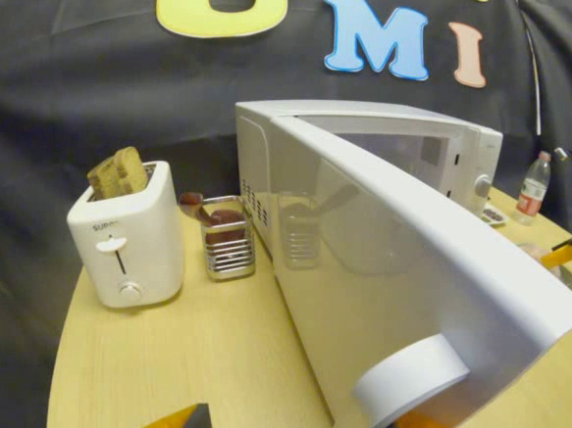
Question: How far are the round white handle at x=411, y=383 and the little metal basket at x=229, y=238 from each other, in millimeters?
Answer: 387 millimeters

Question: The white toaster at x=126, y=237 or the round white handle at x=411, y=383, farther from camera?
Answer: the white toaster

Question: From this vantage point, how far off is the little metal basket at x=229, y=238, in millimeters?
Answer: 453 millimeters

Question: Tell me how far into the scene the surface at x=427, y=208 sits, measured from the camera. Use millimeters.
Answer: 135 millimeters

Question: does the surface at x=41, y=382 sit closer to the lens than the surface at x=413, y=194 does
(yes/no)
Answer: no

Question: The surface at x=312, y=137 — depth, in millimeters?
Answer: 265 millimeters

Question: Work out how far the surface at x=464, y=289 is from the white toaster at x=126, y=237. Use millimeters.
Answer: 371 millimeters

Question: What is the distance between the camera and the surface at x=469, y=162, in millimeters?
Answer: 501 millimeters

